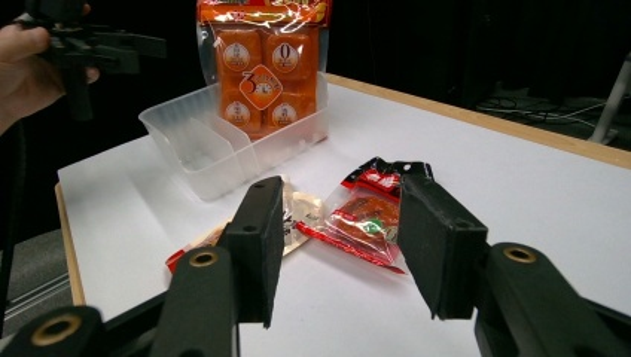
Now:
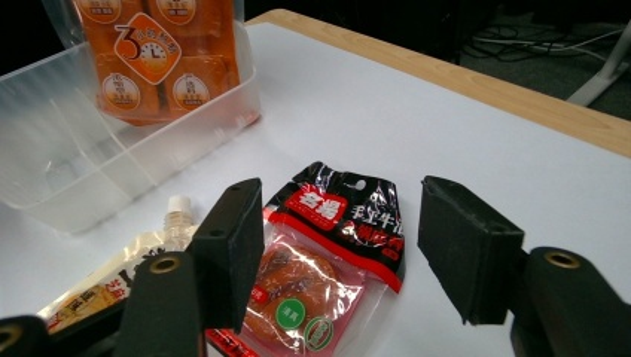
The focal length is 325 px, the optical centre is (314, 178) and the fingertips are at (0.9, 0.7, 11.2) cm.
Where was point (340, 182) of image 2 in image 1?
[392, 167]
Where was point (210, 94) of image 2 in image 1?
[297, 117]
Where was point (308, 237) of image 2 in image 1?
[377, 193]
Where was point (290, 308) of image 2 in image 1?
[373, 222]
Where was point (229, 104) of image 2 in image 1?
[309, 125]
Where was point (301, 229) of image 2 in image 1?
[372, 189]
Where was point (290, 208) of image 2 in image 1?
[362, 180]
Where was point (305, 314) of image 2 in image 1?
[382, 225]
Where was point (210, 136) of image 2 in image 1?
[295, 145]
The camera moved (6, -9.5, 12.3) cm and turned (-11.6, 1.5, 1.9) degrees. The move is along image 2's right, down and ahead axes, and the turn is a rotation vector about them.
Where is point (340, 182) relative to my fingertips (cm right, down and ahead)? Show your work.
In image 1: (392, 167)
Lens distortion: small
With the camera's turn undone = (392, 167) rotated by (11.6, -1.5, -1.9) degrees = (384, 97)
Shift in y = 97 - 182 = -85 px
Pixels from centre = 97 - 178 = -81 px
Depth = (focal length × move down - pixels from centre × move ahead) / shift = (325 × (-9.5) - (-81) × 12.3) / (-85) = (-3087.5 - (-996.3)) / (-85) = -2091.2 / (-85) = 24.6 cm
Right of the camera = (x - centre x) × depth / focal length = (340 - 314) × 24.6 / 325 = 2.0 cm
Down from the camera = (y - centre y) × depth / focal length = (182 - 178) × 24.6 / 325 = 0.3 cm
Offset = (right, down, depth) - fingertips = (2.0, 0.3, 24.6) - (0.9, 0.7, 11.2) = (1.1, -0.4, 13.4) cm
Is that point where the fingertips would close? no
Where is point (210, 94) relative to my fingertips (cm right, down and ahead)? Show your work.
In image 1: (297, 117)
Lens distortion: small
With the camera's turn undone = (297, 117) rotated by (11.6, -1.5, -1.9) degrees = (284, 46)
Shift in x = 284 - 210 = 74 px
Pixels from centre = 284 - 314 = -30 px
Depth = (focal length × move right - pixels from centre × move ahead) / shift = (325 × 6 - (-30) × 12.3) / 74 = (1950 - (-369)) / 74 = 2319 / 74 = 31.3 cm
Right of the camera = (x - centre x) × depth / focal length = (210 - 314) × 31.3 / 325 = -10.0 cm
Down from the camera = (y - centre y) × depth / focal length = (94 - 178) × 31.3 / 325 = -8.1 cm
Offset = (right, down, depth) - fingertips = (-10.0, -8.1, 31.3) - (0.9, 0.7, 11.2) = (-10.9, -8.8, 20.1) cm
Is that point where the fingertips would close? no
